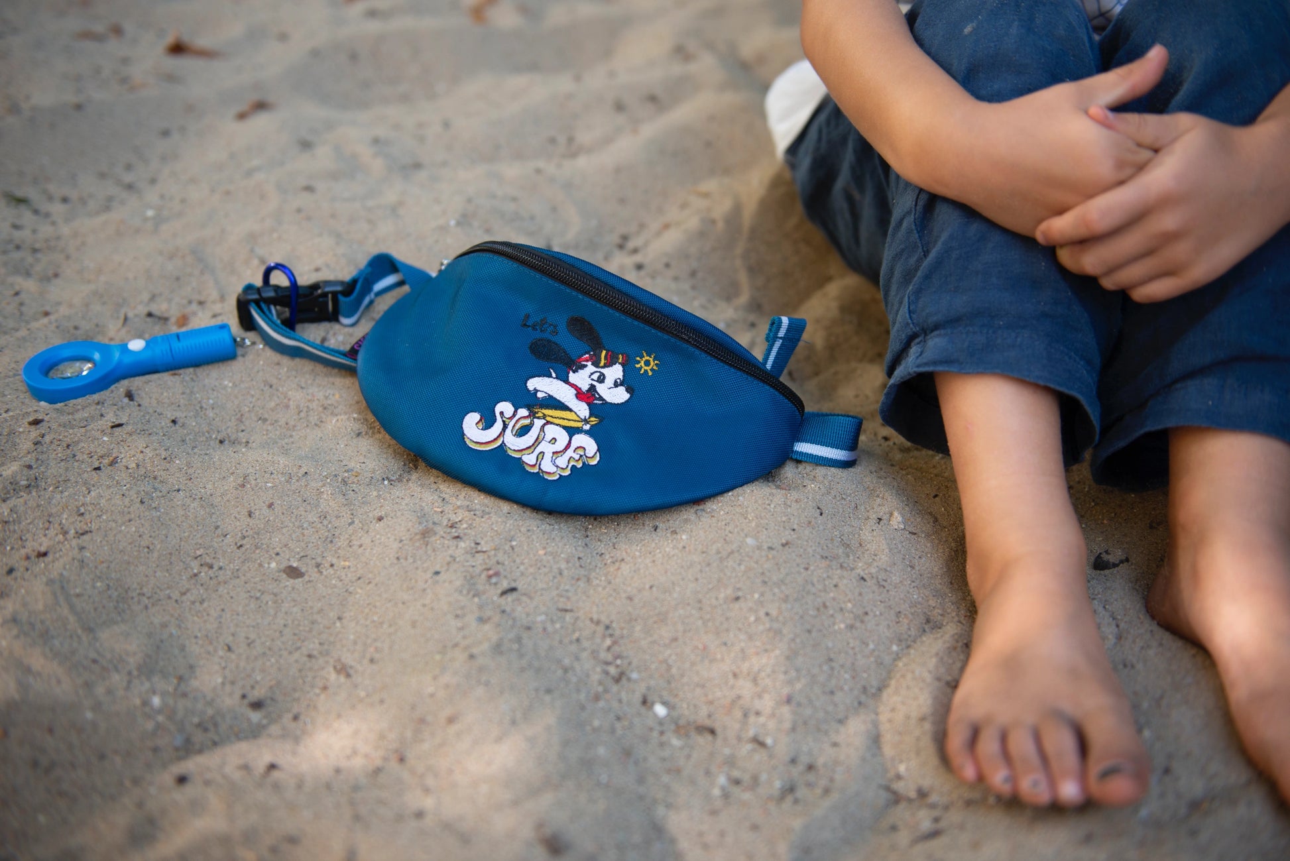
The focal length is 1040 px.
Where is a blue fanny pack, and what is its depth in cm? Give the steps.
Pixel: (557, 382)
Opposite edges: (238, 304), (852, 449)
Size in the image = √((852 − 238)² + (449 − 304)²) = 631 px
Real size ≈ 29.0 cm
Distance from the camera = focal length × real size / size in the image = 1040 × 29.0 / 631 = 47.8 cm
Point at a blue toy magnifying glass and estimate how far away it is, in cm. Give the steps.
Pixel: (120, 360)
Opposite edges: (22, 380), (234, 342)
Size in the image = √((234 − 22)² + (380 − 342)²) = 215 px
Real size ≈ 10.7 cm
Distance from the camera = focal length × real size / size in the image = 1040 × 10.7 / 215 = 51.8 cm
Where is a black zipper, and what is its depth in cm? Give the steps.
Pixel: (632, 309)
Opposite edges: (472, 245), (805, 405)
Size in the image = √((805 − 472)² + (405 − 245)²) = 369 px
Real size ≈ 17.1 cm
Distance from the camera = focal length × real size / size in the image = 1040 × 17.1 / 369 = 48.2 cm
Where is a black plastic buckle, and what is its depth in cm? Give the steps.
Pixel: (297, 297)
Opposite edges: (238, 304), (352, 290)
Size in the image = √((352 − 238)² + (304 − 290)²) = 115 px
Real size ≈ 6.2 cm
Distance from the camera = focal length × real size / size in the image = 1040 × 6.2 / 115 = 56.1 cm
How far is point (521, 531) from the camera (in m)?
0.46
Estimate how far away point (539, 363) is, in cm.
47.8
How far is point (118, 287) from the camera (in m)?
0.58
